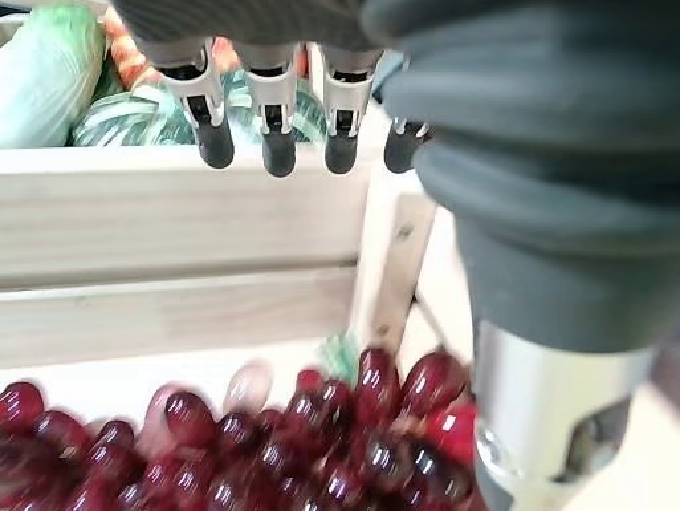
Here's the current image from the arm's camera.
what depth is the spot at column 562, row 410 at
0.070m, roughly.
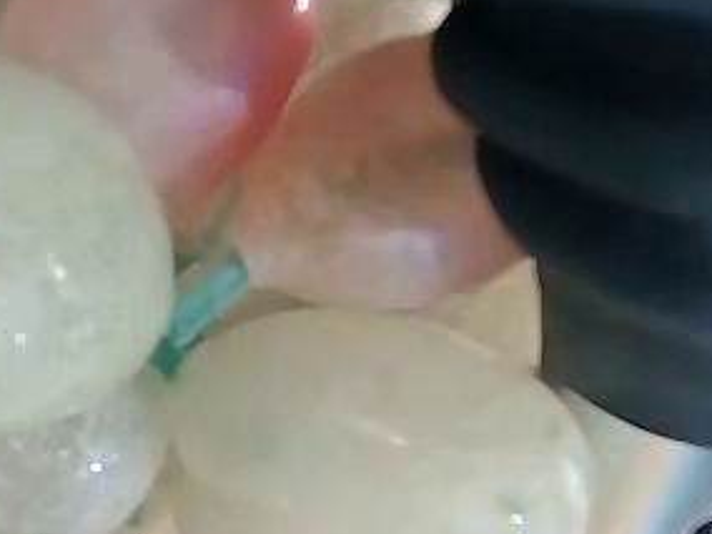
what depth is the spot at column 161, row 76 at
0.067m, roughly.
